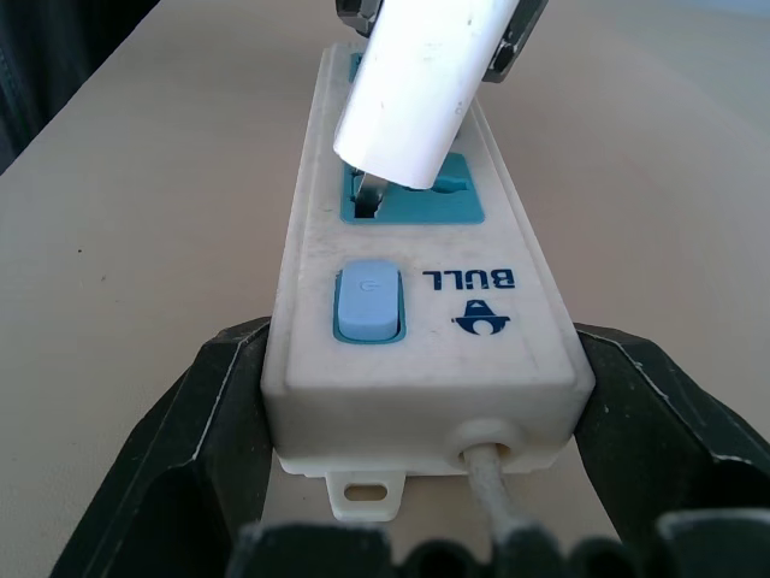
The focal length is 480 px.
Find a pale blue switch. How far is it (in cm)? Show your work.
Location: (367, 304)
Edges: (338, 301), (398, 301)
Span in the image = 398 - 338 = 60 px
Physical span ≈ 1.0 cm
Depth = focal length × physical span / span in the image = 480 × 1.0 / 60 = 8.0 cm
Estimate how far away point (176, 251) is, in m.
0.154
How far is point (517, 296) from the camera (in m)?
0.089
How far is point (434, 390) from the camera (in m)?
0.075
